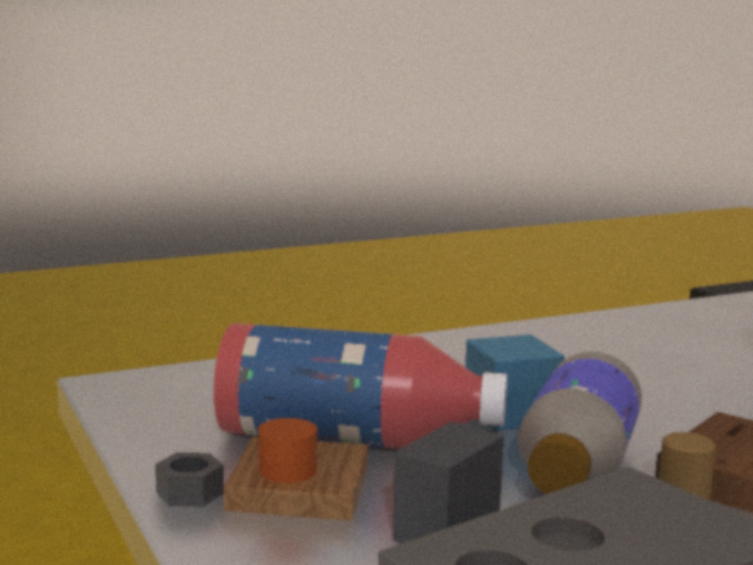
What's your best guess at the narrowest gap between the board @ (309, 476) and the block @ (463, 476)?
0.028 meters
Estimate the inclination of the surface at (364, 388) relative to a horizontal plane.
69°
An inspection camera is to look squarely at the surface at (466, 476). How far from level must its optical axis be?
0°
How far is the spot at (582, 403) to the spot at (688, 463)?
0.060 meters
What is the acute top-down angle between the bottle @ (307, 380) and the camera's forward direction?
80°
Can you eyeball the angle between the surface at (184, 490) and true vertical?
0°
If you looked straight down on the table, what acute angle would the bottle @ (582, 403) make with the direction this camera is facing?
19°
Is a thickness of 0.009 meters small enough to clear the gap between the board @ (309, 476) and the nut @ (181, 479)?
No
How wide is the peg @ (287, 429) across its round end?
0.031 meters
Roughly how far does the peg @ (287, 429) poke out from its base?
0.024 meters
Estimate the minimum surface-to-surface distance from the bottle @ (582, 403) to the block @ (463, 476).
0.017 meters
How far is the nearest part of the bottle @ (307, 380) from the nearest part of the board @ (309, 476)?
0.008 meters
